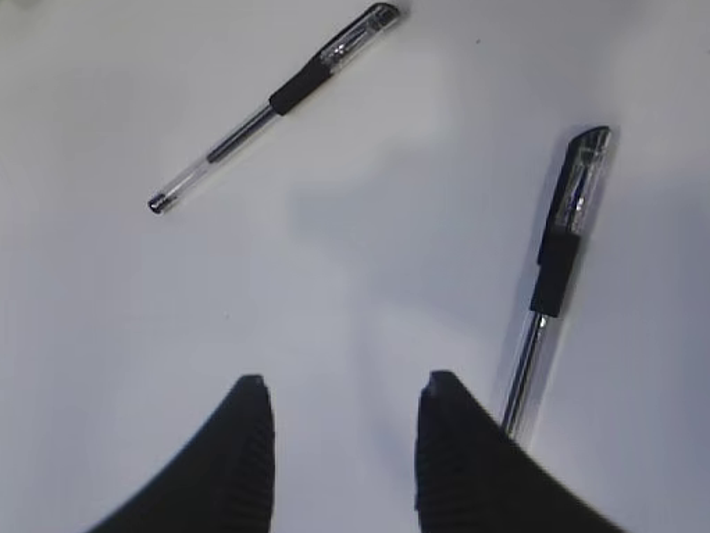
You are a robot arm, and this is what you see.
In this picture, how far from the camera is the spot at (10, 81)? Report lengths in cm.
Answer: 41.0
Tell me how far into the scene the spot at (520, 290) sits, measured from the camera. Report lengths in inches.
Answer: 10.0
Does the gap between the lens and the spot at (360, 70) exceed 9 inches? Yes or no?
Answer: yes
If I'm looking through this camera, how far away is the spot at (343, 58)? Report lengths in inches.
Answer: 11.7
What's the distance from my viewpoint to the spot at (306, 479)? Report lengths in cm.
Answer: 29.3
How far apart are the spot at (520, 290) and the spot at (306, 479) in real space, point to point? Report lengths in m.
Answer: 0.122
